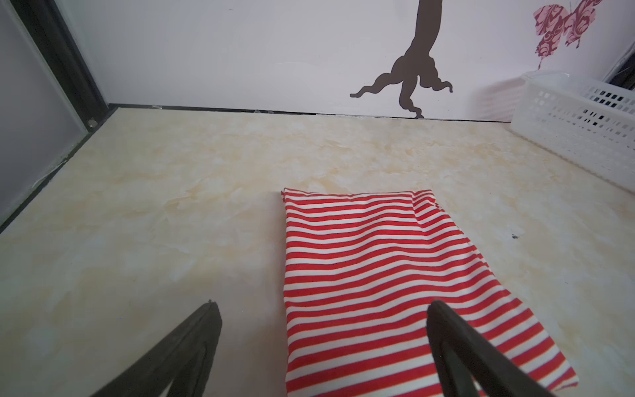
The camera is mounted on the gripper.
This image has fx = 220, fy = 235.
the striped cloth at (380,254) lateral offset from jaws: 6.1cm to the right
